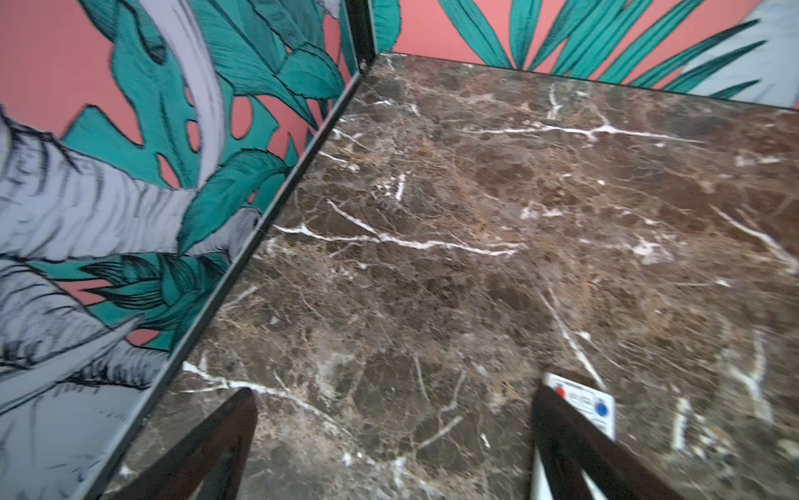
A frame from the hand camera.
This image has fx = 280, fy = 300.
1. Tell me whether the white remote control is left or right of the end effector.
right
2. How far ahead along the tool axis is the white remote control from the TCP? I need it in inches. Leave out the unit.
3.2
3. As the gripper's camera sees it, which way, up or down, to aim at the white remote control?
down
